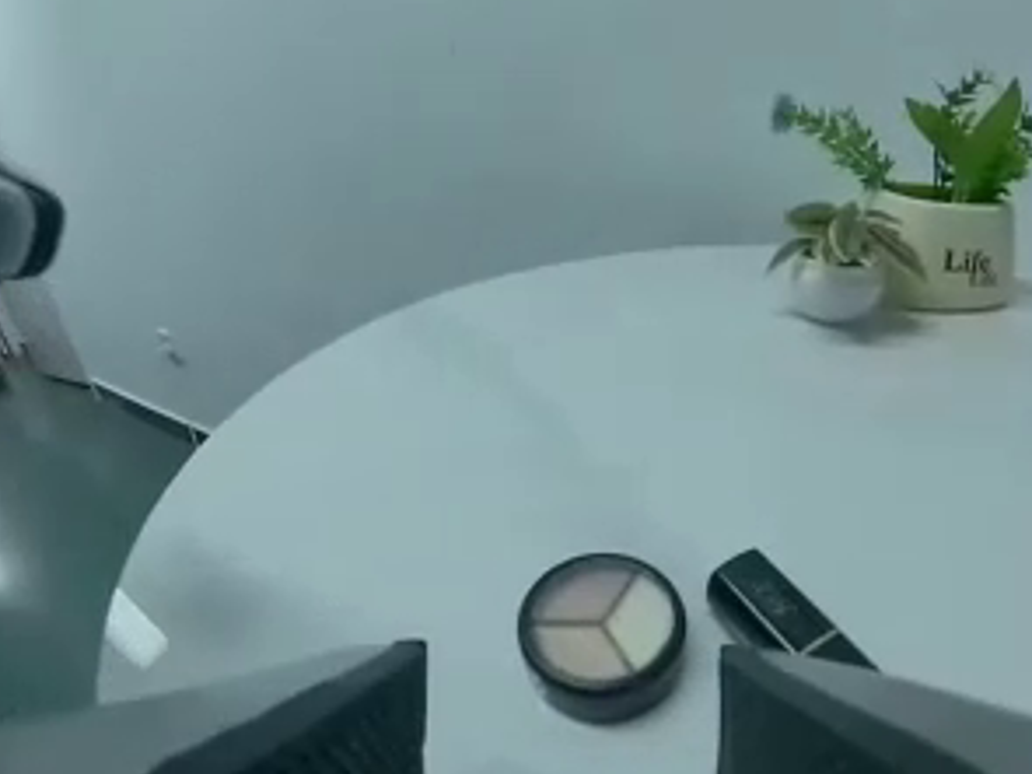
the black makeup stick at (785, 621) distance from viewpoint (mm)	135
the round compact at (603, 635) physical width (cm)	4.7
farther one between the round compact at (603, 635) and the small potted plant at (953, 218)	small potted plant
